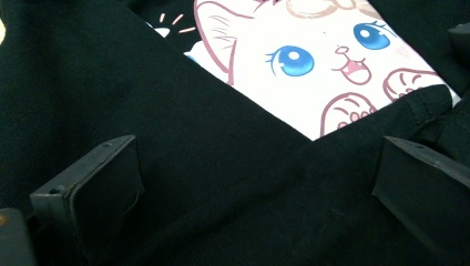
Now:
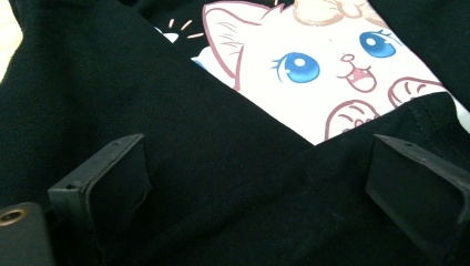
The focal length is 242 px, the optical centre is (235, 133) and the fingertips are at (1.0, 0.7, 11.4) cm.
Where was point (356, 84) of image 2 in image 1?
[351, 77]
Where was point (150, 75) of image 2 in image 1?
[141, 71]
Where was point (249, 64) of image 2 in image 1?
[243, 59]
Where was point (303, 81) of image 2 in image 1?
[297, 74]
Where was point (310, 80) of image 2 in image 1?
[305, 73]
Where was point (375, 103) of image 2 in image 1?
[370, 95]
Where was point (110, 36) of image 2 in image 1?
[99, 31]
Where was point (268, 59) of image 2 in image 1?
[262, 53]
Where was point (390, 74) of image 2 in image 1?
[385, 66]
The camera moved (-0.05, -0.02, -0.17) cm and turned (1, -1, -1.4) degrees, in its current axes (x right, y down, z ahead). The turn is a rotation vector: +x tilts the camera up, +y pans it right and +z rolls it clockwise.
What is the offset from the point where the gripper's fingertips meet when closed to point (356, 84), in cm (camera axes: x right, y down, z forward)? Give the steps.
Match in image 1: (351, 77)
Lens distortion: small
Corrected for the turn = (351, 77) rotated by (-1, 1, 1.4) degrees = (357, 84)
Disparity in x = 357 − 356 = 1 px, too small to triangulate
Estimated depth ≈ 12.1 cm
Right of the camera = (x − centre x) × depth / focal length = (356 − 235) × 12.1 / 242 = 6.0 cm
Down from the camera = (y − centre y) × depth / focal length = (84 − 133) × 12.1 / 242 = -2.4 cm
Offset = (right, down, depth) − fingertips = (6.0, -2.4, 12.1) − (1.0, 0.7, 11.4) = (5.0, -3.1, 0.7) cm
Would the fingertips close on that exact spot? no
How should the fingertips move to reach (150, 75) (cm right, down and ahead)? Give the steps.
Match in image 1: (141, 71)
Lens distortion: small
Corrected for the turn = (141, 71) rotated by (-1, 1, 1.4) degrees = (148, 74)
Disparity in x = 148 − 150 = -2 px, too small to triangulate
Estimated depth ≈ 11.1 cm
Right of the camera = (x − centre x) × depth / focal length = (150 − 235) × 11.1 / 242 = -3.9 cm
Down from the camera = (y − centre y) × depth / focal length = (75 − 133) × 11.1 / 242 = -2.7 cm
Offset = (right, down, depth) − fingertips = (-3.9, -2.7, 11.1) − (1.0, 0.7, 11.4) = (-4.9, -3.4, -0.3) cm
Would the fingertips close on that exact spot? no
